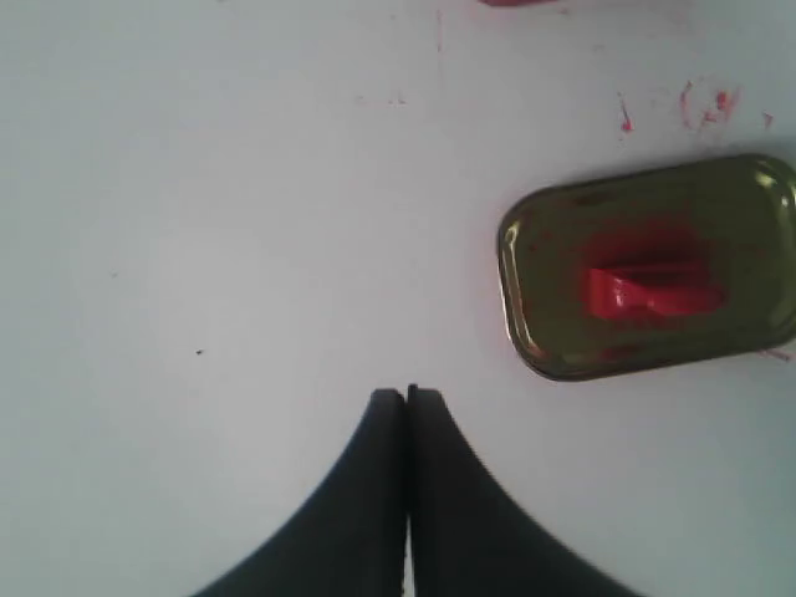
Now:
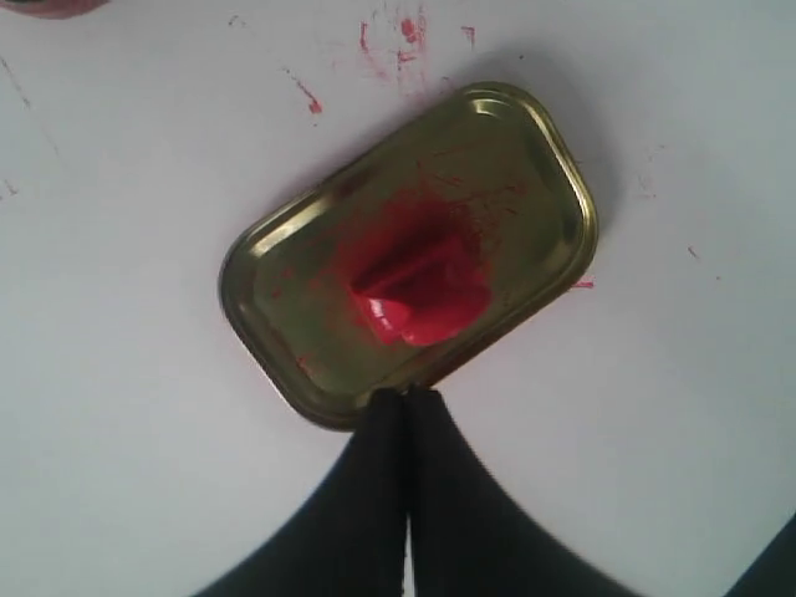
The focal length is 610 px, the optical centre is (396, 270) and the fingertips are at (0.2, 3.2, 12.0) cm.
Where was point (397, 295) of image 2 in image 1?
[637, 281]
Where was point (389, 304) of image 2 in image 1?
[630, 285]
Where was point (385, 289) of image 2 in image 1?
[628, 274]
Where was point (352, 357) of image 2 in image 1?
[568, 323]
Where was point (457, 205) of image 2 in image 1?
[703, 242]
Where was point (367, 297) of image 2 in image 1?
[611, 275]
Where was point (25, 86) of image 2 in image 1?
[445, 39]
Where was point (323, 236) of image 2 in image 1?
[587, 221]
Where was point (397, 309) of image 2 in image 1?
[635, 291]
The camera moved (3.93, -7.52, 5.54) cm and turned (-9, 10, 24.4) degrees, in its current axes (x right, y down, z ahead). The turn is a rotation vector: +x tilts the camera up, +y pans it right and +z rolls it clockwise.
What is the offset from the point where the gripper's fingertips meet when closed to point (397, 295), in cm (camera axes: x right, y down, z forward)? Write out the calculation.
Same point in image 1: (637, 281)
Lens distortion: small
With the camera's turn undone = (637, 281) rotated by (9, -10, -24.4) degrees = (491, 113)
Disparity in y = 113 - 295 = -182 px
Pixels from centre = 113 - 270 = -157 px
Depth = (focal length * move down - pixels from centre * move ahead) / disparity = (610 * (-7.52) - (-157) * 5.54) / (-182) = (-4587.2 - (-869.78)) / (-182) = -3717.42 / (-182) = 20.4 cm
Right of the camera = (x - centre x) * depth / focal length = (397 - 396) * 20.4 / 610 = 0.0 cm
Down from the camera = (y - centre y) * depth / focal length = (295 - 270) * 20.4 / 610 = 0.8 cm
From the fingertips = (right, down, depth) - fingertips = (0.0, 0.8, 20.4) - (0.2, 3.2, 12.0) = (-0.2, -2.4, 8.4) cm
Between the fingers? no
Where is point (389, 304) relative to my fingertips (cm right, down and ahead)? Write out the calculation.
Same point in image 1: (630, 285)
Lens distortion: small
With the camera's turn undone = (630, 285) rotated by (9, -10, -24.4) degrees = (487, 119)
Disparity in y = 119 - 304 = -185 px
Pixels from centre = 119 - 270 = -151 px
Depth = (focal length * move down - pixels from centre * move ahead) / disparity = (610 * (-7.52) - (-151) * 5.54) / (-185) = (-4587.2 - (-836.54)) / (-185) = -3750.66 / (-185) = 20.3 cm
Right of the camera = (x - centre x) * depth / focal length = (389 - 396) * 20.3 / 610 = -0.2 cm
Down from the camera = (y - centre y) * depth / focal length = (304 - 270) * 20.3 / 610 = 1.1 cm
From the fingertips = (right, down, depth) - fingertips = (-0.2, 1.1, 20.3) - (0.2, 3.2, 12.0) = (-0.4, -2.1, 8.3) cm
Between the fingers? no
